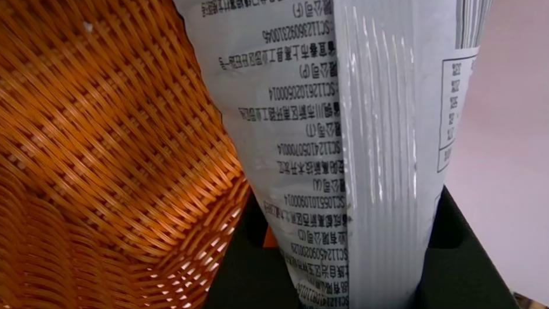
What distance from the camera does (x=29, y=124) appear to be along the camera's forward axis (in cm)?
17.2

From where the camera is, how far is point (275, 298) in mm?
67

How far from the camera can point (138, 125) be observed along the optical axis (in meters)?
0.206

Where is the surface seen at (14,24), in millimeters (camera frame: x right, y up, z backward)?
(-103, 52, -158)

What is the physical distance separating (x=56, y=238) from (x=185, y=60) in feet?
0.350

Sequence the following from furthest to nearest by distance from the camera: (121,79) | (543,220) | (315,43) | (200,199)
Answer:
(543,220) → (200,199) → (121,79) → (315,43)

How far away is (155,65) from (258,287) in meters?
0.162

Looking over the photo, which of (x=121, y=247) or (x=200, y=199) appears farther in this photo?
(x=200, y=199)

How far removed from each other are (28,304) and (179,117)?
114 mm

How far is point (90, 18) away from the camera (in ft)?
0.577

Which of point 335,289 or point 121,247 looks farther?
point 121,247

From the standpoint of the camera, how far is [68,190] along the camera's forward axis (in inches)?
7.48

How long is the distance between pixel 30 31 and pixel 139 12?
4.7cm

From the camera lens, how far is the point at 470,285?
6.5 cm

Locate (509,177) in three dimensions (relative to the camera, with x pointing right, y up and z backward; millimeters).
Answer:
(216, -22, -332)

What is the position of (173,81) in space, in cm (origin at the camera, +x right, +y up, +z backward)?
(-5.4, 4.0, -21.2)

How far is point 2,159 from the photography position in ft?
0.553

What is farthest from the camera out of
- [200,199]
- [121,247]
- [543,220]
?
[543,220]

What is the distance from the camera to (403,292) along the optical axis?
0.219ft

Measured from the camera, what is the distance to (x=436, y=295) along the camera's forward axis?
6.4 centimetres

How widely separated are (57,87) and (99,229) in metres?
0.075

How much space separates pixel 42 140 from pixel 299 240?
156 mm
